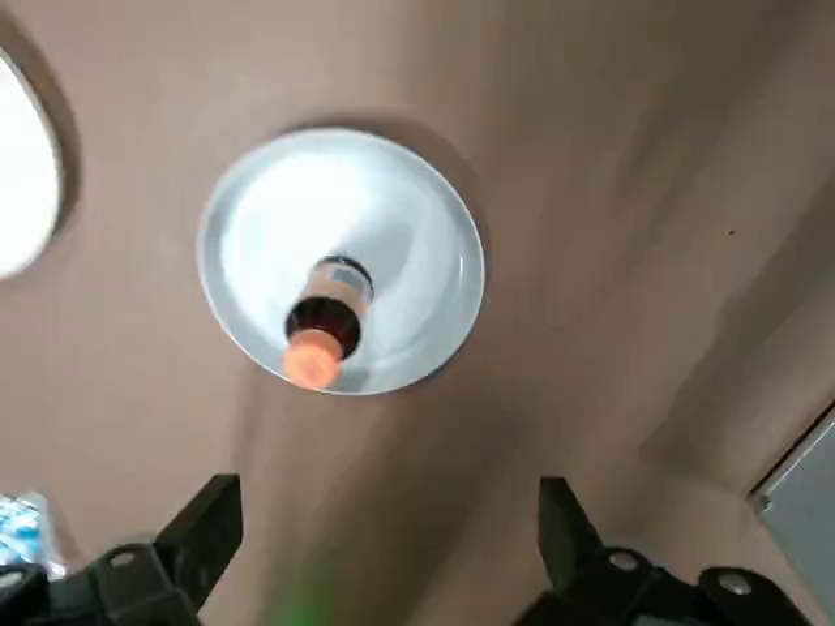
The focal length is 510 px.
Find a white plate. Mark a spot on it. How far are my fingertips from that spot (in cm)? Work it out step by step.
Where the fingertips would meet: pixel (393, 484), depth ≈ 15.6 cm
White plate: pixel (320, 192), depth ≈ 31.7 cm
Forward = object depth − fingertip depth = 31.7 − 15.6 = 16.1 cm
Right of the fingertips ≈ -5.4 cm
Down from the fingertips ≈ -13.1 cm
Distance = √(forward² + right² + down²) = √(16.1² + (-5.4)² + (-13.1)²) = 21.4 cm
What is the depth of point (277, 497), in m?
0.454
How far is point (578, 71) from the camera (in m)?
0.287
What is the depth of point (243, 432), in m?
0.419
